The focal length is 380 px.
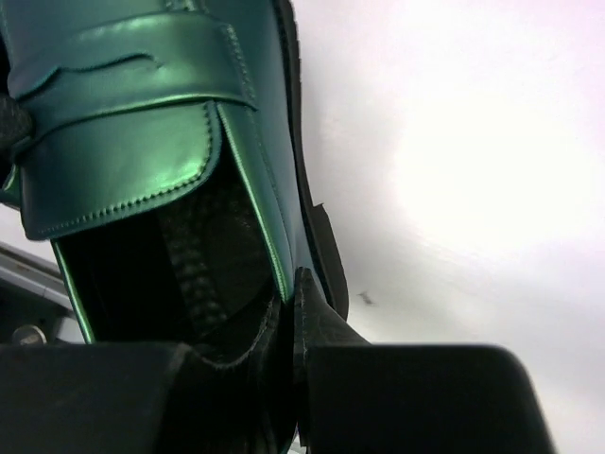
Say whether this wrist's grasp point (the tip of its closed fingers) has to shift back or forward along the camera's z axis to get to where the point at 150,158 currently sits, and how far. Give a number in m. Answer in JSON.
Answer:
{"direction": "back", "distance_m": 0.041}

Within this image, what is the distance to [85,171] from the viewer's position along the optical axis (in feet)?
0.364

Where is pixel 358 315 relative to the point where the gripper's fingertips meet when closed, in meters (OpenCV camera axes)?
(0.049, 0.051, 0.155)

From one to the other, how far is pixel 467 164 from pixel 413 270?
9.1 cm

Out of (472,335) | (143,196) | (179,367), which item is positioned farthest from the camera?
(472,335)

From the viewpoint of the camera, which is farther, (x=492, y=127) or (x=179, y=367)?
(x=492, y=127)

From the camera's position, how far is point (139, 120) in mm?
110

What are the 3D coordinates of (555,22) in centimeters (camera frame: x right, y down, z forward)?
(18.2, -15.0, 26.8)

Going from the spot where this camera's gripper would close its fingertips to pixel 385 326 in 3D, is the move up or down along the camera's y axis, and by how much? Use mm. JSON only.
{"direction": "down", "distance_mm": 60}

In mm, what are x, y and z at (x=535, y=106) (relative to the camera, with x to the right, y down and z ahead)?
(172, -92, 275)

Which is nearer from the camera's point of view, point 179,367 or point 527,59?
point 179,367

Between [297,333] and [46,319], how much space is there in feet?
1.074

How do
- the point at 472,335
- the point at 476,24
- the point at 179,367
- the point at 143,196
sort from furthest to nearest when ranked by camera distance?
1. the point at 472,335
2. the point at 476,24
3. the point at 143,196
4. the point at 179,367

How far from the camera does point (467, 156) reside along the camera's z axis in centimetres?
28.3

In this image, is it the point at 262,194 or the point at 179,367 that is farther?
the point at 262,194

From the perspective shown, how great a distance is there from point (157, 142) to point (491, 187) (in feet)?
0.839

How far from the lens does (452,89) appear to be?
0.914ft

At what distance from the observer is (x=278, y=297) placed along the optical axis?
0.357ft

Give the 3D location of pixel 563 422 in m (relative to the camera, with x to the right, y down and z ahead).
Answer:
(0.211, 0.156, 0.300)

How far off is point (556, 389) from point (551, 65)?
25.1 cm

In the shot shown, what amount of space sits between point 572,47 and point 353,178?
0.603 feet

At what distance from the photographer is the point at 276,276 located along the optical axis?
0.368ft

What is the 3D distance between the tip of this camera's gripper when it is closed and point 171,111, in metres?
0.075

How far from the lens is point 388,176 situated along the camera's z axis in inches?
11.39

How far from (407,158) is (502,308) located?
141mm

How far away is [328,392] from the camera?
0.104ft

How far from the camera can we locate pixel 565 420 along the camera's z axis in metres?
0.300
